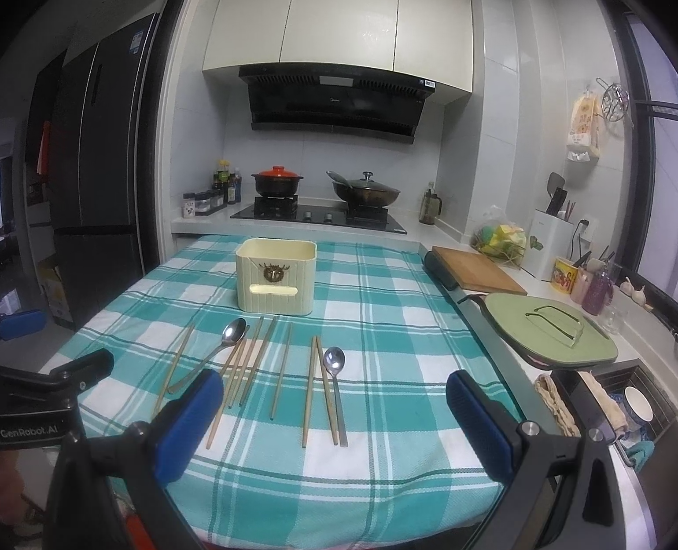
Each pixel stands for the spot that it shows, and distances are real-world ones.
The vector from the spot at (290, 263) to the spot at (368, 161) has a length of 113.2 cm.
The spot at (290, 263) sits 50.1 cm from the camera.
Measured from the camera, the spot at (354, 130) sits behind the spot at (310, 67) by 43.4 cm.
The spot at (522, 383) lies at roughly 33.5 cm from the camera.
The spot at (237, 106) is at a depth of 127.3 cm.
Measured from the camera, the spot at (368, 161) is 141.7 cm away.
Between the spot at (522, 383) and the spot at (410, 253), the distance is 72.8 cm.
